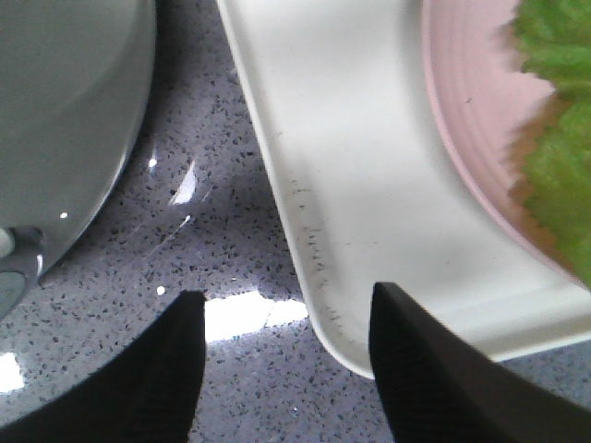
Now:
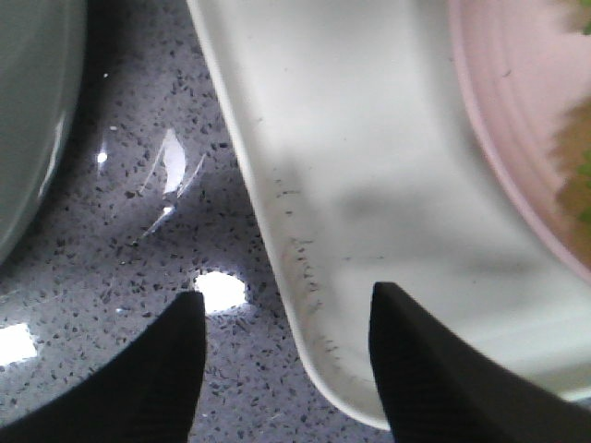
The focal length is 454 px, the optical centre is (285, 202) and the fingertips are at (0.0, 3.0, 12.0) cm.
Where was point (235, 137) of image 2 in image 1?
[262, 145]
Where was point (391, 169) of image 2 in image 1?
[382, 172]
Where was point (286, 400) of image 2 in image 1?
[297, 363]
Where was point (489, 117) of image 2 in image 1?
[455, 131]
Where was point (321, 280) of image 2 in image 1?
[327, 261]
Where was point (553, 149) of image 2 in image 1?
[505, 157]
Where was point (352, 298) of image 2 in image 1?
[352, 276]
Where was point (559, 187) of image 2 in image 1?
[509, 186]
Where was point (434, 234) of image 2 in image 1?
[415, 223]
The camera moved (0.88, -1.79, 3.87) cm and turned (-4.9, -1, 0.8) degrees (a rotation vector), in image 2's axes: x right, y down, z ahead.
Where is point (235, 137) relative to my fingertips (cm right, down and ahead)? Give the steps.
Same point in image 1: (262, 145)
Lens distortion: small
Corrected for the turn = (262, 145) rotated by (4.9, 1, -0.8) degrees = (269, 105)
Disparity in x = 269 - 235 = 34 px
Pixels from centre = 269 - 285 = -16 px
Depth = (focal length * move right - pixels from centre * move ahead) / disparity = (454 * 0.88 - (-16) * 3.87) / 34 = (399.52 - (-61.92)) / 34 = 461.44 / 34 = 13.6 cm
Right of the camera = (x - centre x) * depth / focal length = (235 - 285) * 13.6 / 454 = -1.5 cm
Down from the camera = (y - centre y) * depth / focal length = (137 - 202) * 13.6 / 454 = -1.9 cm
From the fingertips = (right, down, depth) - fingertips = (-1.5, -1.9, 13.6) - (0.0, 3.0, 12.0) = (-1.5, -4.9, 1.6) cm
Between the fingers? no
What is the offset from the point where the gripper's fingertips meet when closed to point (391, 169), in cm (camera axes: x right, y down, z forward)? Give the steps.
Same point in image 1: (382, 172)
Lens distortion: small
Corrected for the turn = (382, 172) rotated by (4.9, 1, -0.8) degrees = (391, 131)
Disparity in y = 131 - 169 = -38 px
Pixels from centre = 131 - 202 = -71 px
Depth = (focal length * move down - pixels from centre * move ahead) / disparity = (454 * (-1.79) - (-71) * 3.87) / (-38) = (-812.66 - (-274.77)) / (-38) = -537.89 / (-38) = 14.2 cm
Right of the camera = (x - centre x) * depth / focal length = (391 - 285) * 14.2 / 454 = 3.3 cm
Down from the camera = (y - centre y) * depth / focal length = (169 - 202) * 14.2 / 454 = -1.0 cm
From the fingertips = (right, down, depth) - fingertips = (3.3, -1.0, 14.2) - (0.0, 3.0, 12.0) = (3.3, -4.0, 2.2) cm
Between the fingers? no
